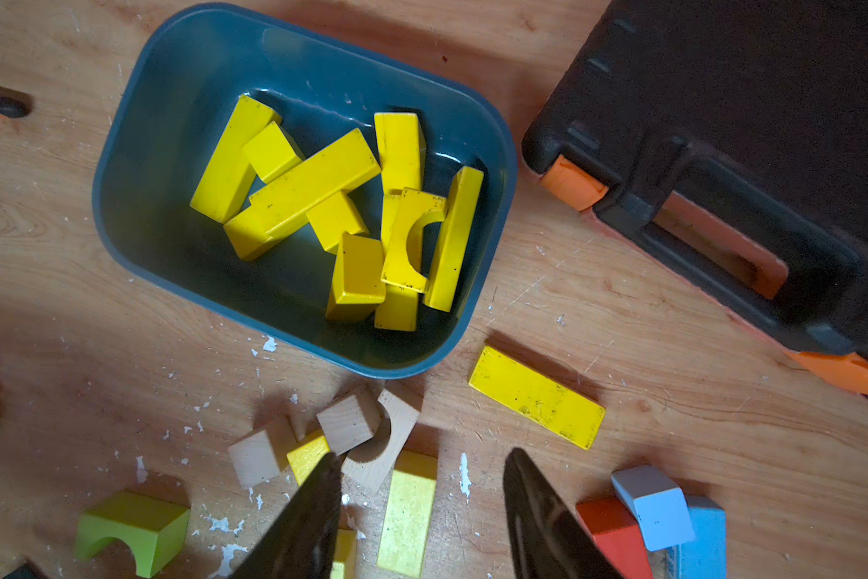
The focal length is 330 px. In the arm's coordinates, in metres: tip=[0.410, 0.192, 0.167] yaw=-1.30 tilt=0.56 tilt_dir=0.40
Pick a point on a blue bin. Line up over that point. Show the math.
Blue bin: at (219, 53)
Going straight down, the gripper lands at: (444, 374)
Gap right in the image ≈ -0.160 m
Gap up in the image ≈ 0.213 m
Image right, in the arm's axes = (cos(yaw), sin(yaw)) = (cos(-1.30), sin(-1.30)) = (0.267, -0.964)
Image up, in the arm's axes = (-sin(yaw), cos(yaw)) = (0.964, 0.267)
Move = gap right × image right + gap up × image up = -0.160 × (0.267, -0.964) + 0.213 × (0.964, 0.267) = (0.163, 0.211) m
New position = tip + move = (0.410, 0.192) + (0.163, 0.211) = (0.573, 0.403) m
Distance to move = √(0.163² + 0.211²) = 0.267 m
Already lined up (within 0.02 m)? 0.267 ≥ 0.02, so no
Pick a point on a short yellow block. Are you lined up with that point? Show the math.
Short yellow block: at (515, 384)
Going straight down, the gripper lands at: (444, 374)
Gap right in the image ≈ 0.049 m
Gap up in the image ≈ -0.003 m
Image right, in the arm's axes = (cos(yaw), sin(yaw)) = (cos(-1.30), sin(-1.30)) = (0.267, -0.964)
Image up, in the arm's axes = (-sin(yaw), cos(yaw)) = (0.964, 0.267)
Move = gap right × image right + gap up × image up = 0.049 × (0.267, -0.964) + (-0.003) × (0.964, 0.267) = (0.010, -0.048) m
New position = tip + move = (0.410, 0.192) + (0.010, -0.048) = (0.420, 0.144) m
Distance to move = √(0.010² + (-0.048)²) = 0.049 m
Lined up (within 0.02 m)? 0.049 ≥ 0.02, so no
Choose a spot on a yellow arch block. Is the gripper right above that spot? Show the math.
Yellow arch block: at (144, 521)
Going straight down, the gripper lands at: (444, 374)
Gap right in the image ≈ -0.212 m
Gap up in the image ≈ -0.097 m
Image right, in the arm's axes = (cos(yaw), sin(yaw)) = (cos(-1.30), sin(-1.30)) = (0.267, -0.964)
Image up, in the arm's axes = (-sin(yaw), cos(yaw)) = (0.964, 0.267)
Move = gap right × image right + gap up × image up = -0.212 × (0.267, -0.964) + (-0.097) × (0.964, 0.267) = (-0.150, 0.178) m
New position = tip + move = (0.410, 0.192) + (-0.150, 0.178) = (0.260, 0.370) m
Distance to move = √((-0.150)² + 0.178²) = 0.233 m
Lined up (within 0.02 m)? 0.233 ≥ 0.02, so no
